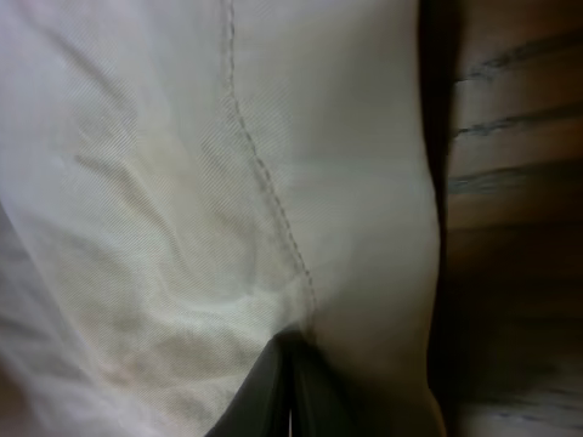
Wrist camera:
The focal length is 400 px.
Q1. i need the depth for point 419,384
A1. 8.6 centimetres

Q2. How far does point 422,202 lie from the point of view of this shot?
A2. 7.5 centimetres

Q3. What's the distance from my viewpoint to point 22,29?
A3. 11.9 centimetres

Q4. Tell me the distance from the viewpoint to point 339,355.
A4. 8.9 centimetres

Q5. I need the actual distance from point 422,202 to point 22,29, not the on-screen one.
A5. 12.8 centimetres

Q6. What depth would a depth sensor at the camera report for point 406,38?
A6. 6.7 centimetres

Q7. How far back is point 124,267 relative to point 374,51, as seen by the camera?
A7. 5.6 centimetres

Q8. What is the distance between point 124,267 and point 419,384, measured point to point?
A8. 9.3 centimetres

